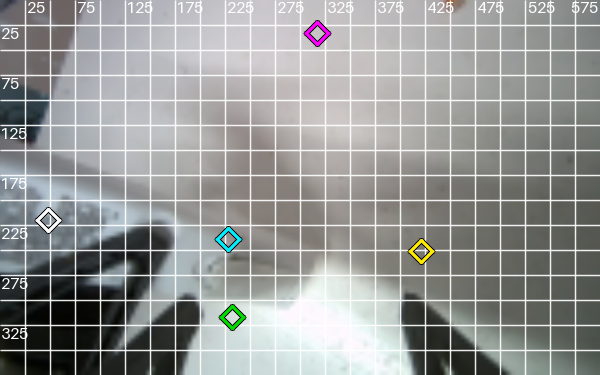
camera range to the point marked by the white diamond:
8 cm
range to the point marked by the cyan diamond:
12 cm
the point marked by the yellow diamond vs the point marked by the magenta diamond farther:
the point marked by the magenta diamond
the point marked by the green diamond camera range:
19 cm
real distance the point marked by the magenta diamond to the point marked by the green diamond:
26 cm
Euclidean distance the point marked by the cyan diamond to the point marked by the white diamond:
7 cm
